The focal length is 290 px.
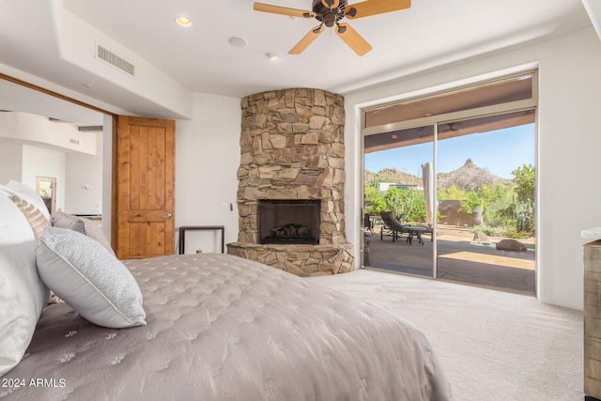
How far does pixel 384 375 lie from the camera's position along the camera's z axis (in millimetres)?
1033

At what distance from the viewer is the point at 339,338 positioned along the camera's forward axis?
3.32 ft

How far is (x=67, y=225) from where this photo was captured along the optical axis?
4.87ft

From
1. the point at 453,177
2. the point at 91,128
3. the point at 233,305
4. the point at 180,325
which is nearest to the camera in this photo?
the point at 180,325

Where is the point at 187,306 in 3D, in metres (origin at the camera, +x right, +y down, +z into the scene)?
(-0.44, 0.42, 1.12)

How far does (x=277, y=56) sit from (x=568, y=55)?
320 cm

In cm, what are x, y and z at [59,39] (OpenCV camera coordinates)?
(-213, -142, 253)

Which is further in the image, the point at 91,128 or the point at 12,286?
the point at 91,128

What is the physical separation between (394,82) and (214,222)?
362 cm

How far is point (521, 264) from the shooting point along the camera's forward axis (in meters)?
3.67

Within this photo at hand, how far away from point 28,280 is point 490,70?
14.8 ft

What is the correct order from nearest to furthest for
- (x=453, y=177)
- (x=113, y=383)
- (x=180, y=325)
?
(x=113, y=383) < (x=180, y=325) < (x=453, y=177)

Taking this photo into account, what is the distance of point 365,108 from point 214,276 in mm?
4091

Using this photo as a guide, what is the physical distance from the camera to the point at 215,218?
4863mm

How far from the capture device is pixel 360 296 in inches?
131

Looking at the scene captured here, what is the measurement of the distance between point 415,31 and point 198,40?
7.83 feet

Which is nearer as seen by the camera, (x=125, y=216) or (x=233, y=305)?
(x=233, y=305)

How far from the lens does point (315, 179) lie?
4.63 metres

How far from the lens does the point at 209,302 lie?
1.17 m

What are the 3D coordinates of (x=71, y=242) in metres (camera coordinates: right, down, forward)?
(-0.70, 0.13, 0.88)

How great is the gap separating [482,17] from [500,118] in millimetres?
1426

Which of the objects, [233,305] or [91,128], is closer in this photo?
[233,305]

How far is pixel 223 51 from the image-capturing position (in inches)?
136
